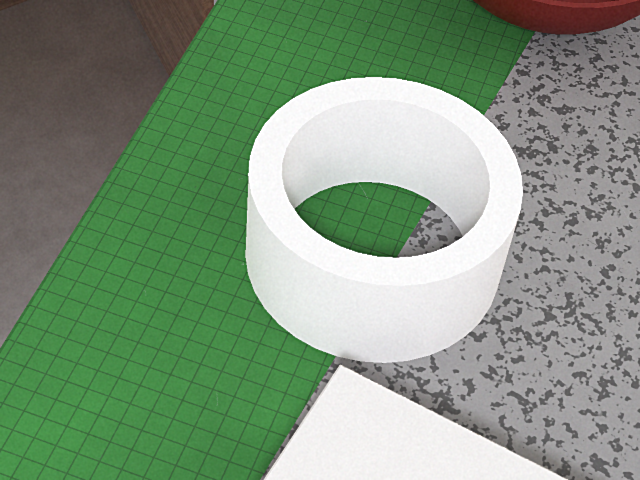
Operator: does the camera sit more than 20 centimeters from point 256,118
(A) Yes
(B) No
Robot: (A)
Operator: From the camera's viewpoint, is point 280,393 closer in than point 161,69?
(A) No
(B) Yes
Robot: (B)
Operator: How far is point 343,337 from me, looking through this camera?
(A) 47.5 centimeters
(B) 168.8 centimeters
(C) 89.5 centimeters
Robot: (A)
Operator: how far away is point 623,136 from the camera in this shot
(A) 37.5 centimeters
(B) 56.5 centimeters
Robot: (B)
Operator: Range to point 185,160?
(A) 54.0 centimeters
(B) 27.9 centimeters
Robot: (A)
Operator: Tell me how far into the scene point 345,351 sits, measured from the camera.
(A) 28.9 centimeters
(B) 48.2 centimeters
Robot: (B)
Operator: How much distance lies between point 345,351 and point 161,69, point to point?
(A) 64.5 centimeters
(B) 133.6 centimeters
(C) 31.2 centimeters
(D) 15.1 centimeters
Robot: (B)
Operator: Give the 3D distance separating point 623,136 and point 185,160.
(A) 18.7 centimeters
(B) 27.6 centimeters
Robot: (A)
